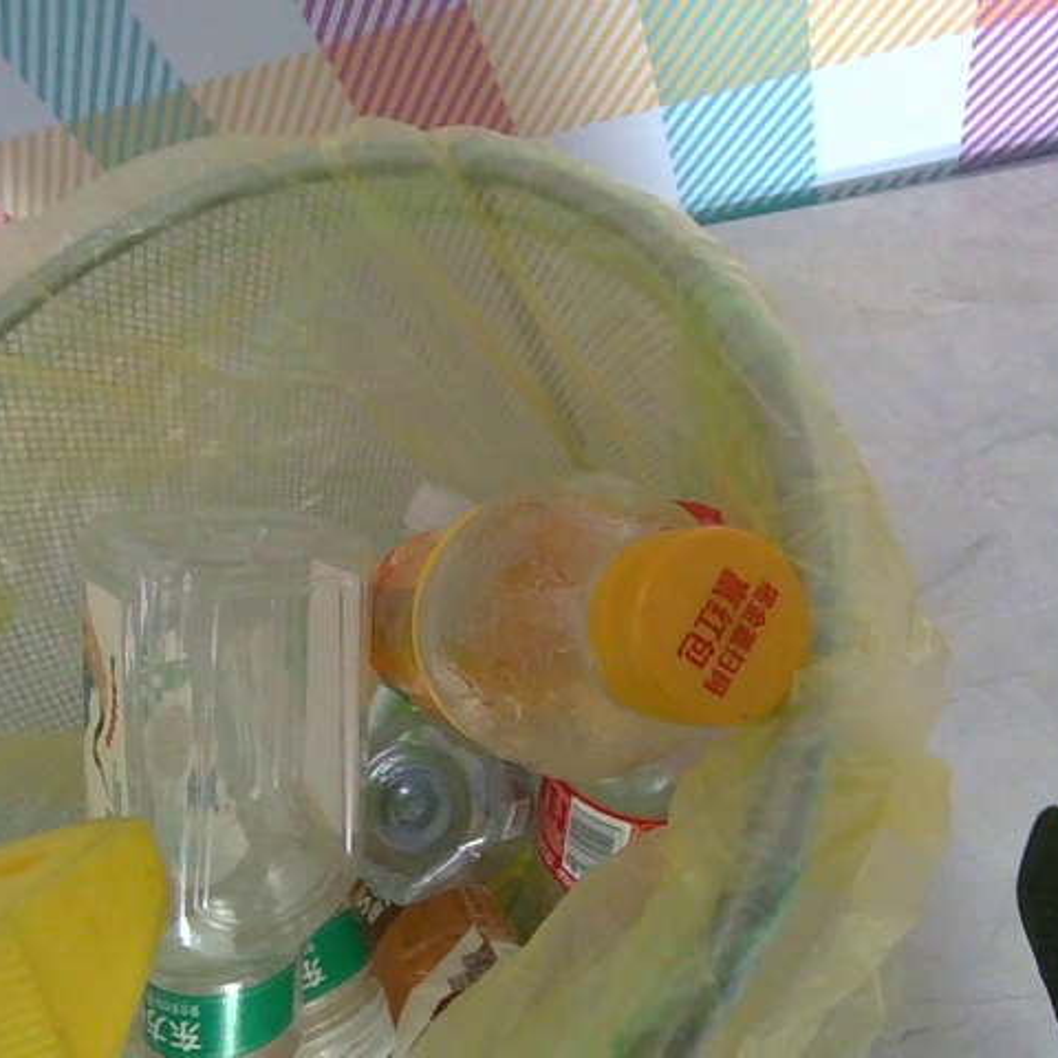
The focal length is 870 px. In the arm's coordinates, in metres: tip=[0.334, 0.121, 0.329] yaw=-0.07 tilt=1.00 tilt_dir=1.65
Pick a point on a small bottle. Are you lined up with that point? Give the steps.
Small bottle: at (580, 627)
Where the gripper would land if lowered straight down: (662, 907)
Offset right in the image: about -0.011 m
Offset up in the image: about 0.044 m
Image right, in the arm's axes = (cos(yaw), sin(yaw)) = (cos(-0.07), sin(-0.07)) = (0.998, -0.070)
Image up, in the arm's axes = (-sin(yaw), cos(yaw)) = (0.070, 0.998)
Move = offset right * image right + offset up * image up = -0.011 * (0.998, -0.070) + 0.044 * (0.070, 0.998) = (-0.008, 0.045) m
New position = tip + move = (0.334, 0.121) + (-0.008, 0.045) = (0.326, 0.166) m
Length of the move = sqrt((-0.008)^2 + 0.045^2) = 0.046 m
Lined up (within 0.02 m)? 0.046 >= 0.02, so no
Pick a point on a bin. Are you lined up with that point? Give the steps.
Bin: at (355, 318)
Where the gripper would land if lowered straight down: (662, 907)
Offset right in the image: about -0.094 m
Offset up in the image: about 0.178 m
Image right, in the arm's axes = (cos(yaw), sin(yaw)) = (cos(-0.07), sin(-0.07)) = (0.998, -0.070)
Image up, in the arm's axes = (-sin(yaw), cos(yaw)) = (0.070, 0.998)
Move = offset right * image right + offset up * image up = -0.094 * (0.998, -0.070) + 0.178 * (0.070, 0.998) = (-0.081, 0.184) m
New position = tip + move = (0.334, 0.121) + (-0.081, 0.184) = (0.253, 0.305) m
Length of the move = sqrt((-0.081)^2 + 0.184^2) = 0.201 m
Lined up (within 0.02 m)? 0.201 >= 0.02, so no
